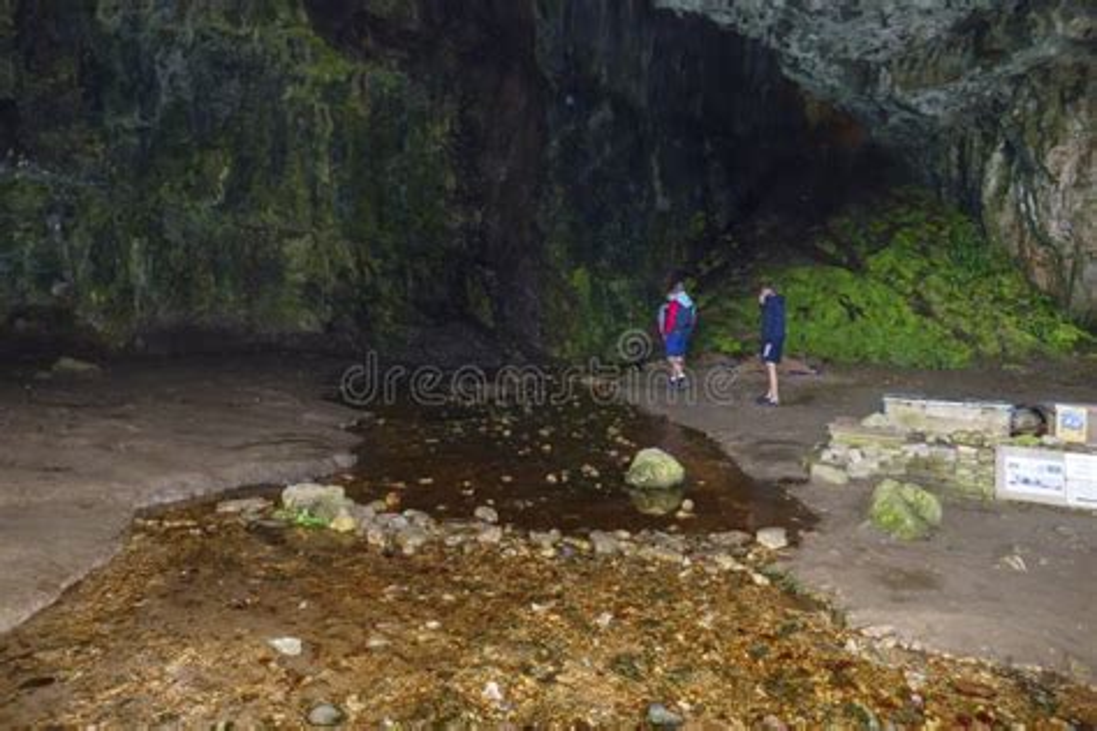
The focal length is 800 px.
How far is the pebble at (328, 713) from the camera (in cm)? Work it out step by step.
Endpoints: (307, 716), (345, 716)
Real size ≈ 28.6 cm
Size in pixels = 345 - 307 = 38 px
Distance = focal length * real size / size in pixels = 800 * 28.6 / 38 = 602.1 cm
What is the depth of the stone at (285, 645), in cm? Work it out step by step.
Endpoints: (268, 644), (303, 644)
Real size ≈ 30.3 cm
Size in pixels = 303 - 268 = 35 px
Distance = focal length * real size / size in pixels = 800 * 30.3 / 35 = 692.6 cm
